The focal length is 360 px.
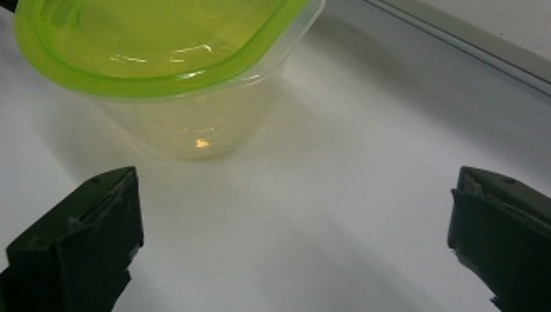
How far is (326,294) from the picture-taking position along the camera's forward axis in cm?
13.1

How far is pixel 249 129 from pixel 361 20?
3.76 inches

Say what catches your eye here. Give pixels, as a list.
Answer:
- tub (176,39)

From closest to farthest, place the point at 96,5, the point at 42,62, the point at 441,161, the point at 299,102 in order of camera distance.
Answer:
the point at 42,62 < the point at 96,5 < the point at 441,161 < the point at 299,102

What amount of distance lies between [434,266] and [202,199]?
94mm

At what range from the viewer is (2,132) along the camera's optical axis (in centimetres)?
17.8

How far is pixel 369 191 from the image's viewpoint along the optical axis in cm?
15.2

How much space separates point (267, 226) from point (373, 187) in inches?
1.84

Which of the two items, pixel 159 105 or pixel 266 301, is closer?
pixel 266 301

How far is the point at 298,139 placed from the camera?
0.17m

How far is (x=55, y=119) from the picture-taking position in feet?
0.59

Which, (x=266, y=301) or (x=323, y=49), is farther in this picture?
(x=323, y=49)

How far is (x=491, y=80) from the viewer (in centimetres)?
17.9

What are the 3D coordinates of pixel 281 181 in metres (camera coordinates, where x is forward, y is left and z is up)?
(0.156, -0.002, -0.011)

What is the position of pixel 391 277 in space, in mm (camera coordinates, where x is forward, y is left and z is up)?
(133, -42, -45)

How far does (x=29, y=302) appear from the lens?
0.194 ft

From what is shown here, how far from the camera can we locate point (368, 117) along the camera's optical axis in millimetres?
172

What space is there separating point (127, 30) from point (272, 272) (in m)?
0.11
